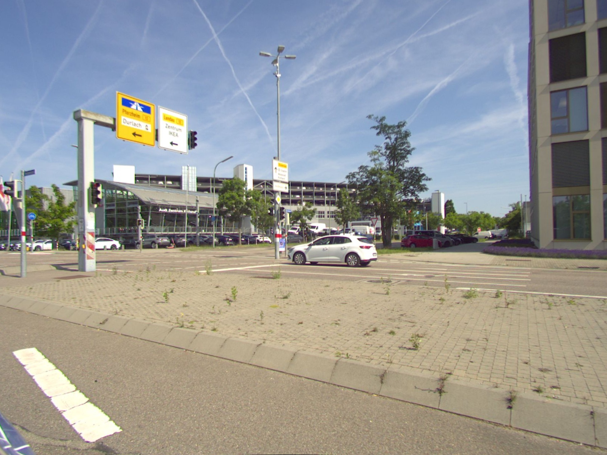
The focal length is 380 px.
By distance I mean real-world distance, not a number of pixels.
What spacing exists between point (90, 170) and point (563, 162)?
2835cm

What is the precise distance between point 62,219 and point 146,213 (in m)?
19.8

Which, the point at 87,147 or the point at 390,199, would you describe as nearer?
the point at 87,147

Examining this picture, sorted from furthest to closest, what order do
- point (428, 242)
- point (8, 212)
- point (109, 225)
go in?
1. point (109, 225)
2. point (8, 212)
3. point (428, 242)

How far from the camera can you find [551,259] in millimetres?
21643

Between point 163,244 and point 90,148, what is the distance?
95.1ft

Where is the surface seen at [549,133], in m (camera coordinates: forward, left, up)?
(26.37, -16.73, 6.26)

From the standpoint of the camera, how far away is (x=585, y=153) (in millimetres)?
25543

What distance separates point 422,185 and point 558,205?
1053 centimetres

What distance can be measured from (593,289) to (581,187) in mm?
20481

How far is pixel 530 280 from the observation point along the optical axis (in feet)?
36.2

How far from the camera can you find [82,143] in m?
13.8

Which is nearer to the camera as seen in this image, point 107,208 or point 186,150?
point 186,150

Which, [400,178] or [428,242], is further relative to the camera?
[428,242]

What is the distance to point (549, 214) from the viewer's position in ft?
86.4

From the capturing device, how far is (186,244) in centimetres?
4443

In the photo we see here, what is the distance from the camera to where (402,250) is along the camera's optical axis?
16.5 metres

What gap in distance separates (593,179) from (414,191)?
1236cm

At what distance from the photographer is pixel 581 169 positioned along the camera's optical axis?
25.7 m

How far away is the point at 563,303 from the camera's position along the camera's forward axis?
6.18 meters

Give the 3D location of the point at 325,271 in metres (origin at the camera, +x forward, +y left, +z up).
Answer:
(14.47, -0.82, -1.62)

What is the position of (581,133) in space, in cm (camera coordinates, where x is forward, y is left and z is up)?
(2558, -1831, 604)

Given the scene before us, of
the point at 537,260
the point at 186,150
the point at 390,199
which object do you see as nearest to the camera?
the point at 186,150
